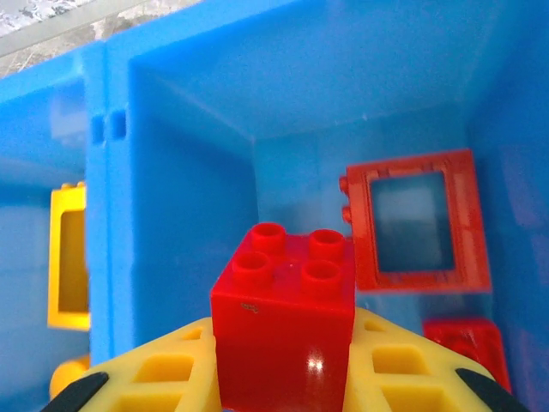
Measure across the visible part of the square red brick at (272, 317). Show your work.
Physical size ≈ 3.0 cm
Opposite edges: (212, 317), (353, 317)
Size in pixels = 353 − 212 = 141 px
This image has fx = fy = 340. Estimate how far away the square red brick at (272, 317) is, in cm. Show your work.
Depth = focal length × physical size / size in pixels = 340 × 3.0 / 141 = 7.2 cm
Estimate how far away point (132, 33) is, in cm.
12.5
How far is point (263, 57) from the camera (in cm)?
12.7
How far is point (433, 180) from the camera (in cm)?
17.7
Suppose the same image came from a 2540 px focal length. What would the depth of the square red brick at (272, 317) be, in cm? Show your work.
Depth = focal length × physical size / size in pixels = 2540 × 3.0 / 141 = 54.0 cm
